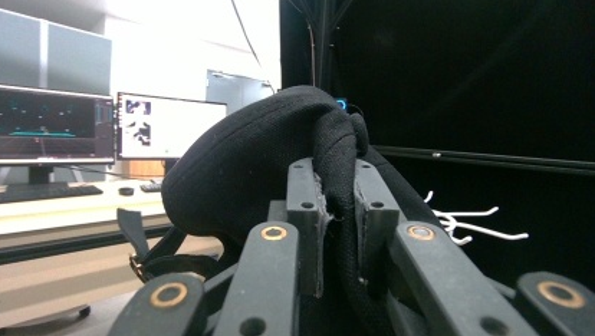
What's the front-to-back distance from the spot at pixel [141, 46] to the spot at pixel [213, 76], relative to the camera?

2.6 ft

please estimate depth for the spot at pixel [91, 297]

4.2 ft

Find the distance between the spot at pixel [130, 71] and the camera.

11.3 ft

